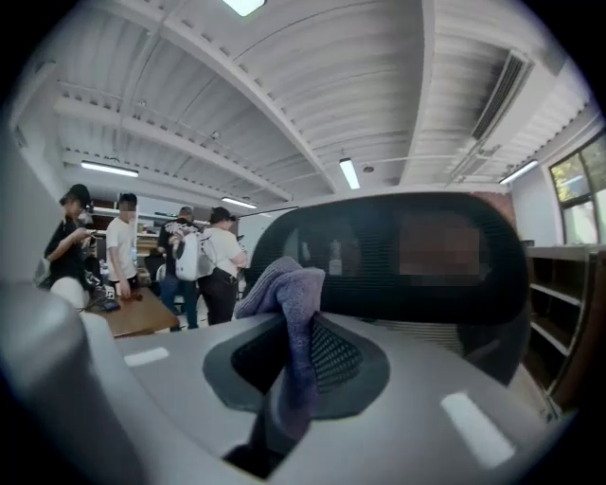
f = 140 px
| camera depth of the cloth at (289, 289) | 8.7 centimetres. |
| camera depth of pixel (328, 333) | 7.2 centimetres. |
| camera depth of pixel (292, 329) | 8.3 centimetres. |
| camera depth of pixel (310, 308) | 8.7 centimetres. |
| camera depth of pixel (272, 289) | 8.9 centimetres. |
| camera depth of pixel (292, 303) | 8.4 centimetres. |
